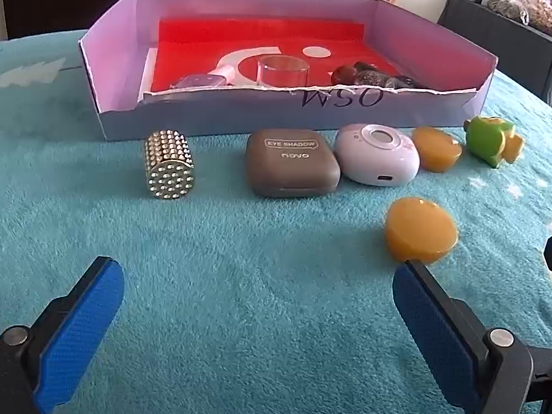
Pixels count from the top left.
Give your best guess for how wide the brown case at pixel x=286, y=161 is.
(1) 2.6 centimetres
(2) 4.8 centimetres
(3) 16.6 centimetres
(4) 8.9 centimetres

(2) 4.8 centimetres

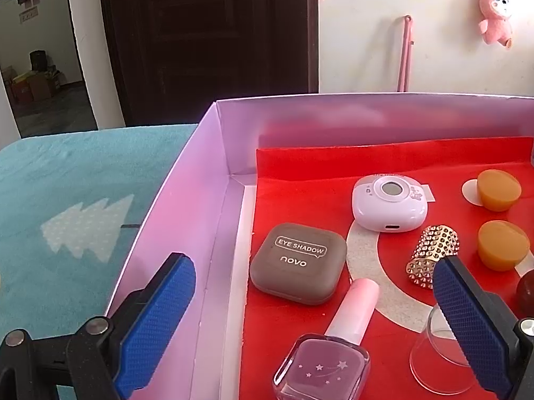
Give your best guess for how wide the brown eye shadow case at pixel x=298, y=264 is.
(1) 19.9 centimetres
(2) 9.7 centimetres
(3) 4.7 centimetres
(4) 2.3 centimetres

(3) 4.7 centimetres

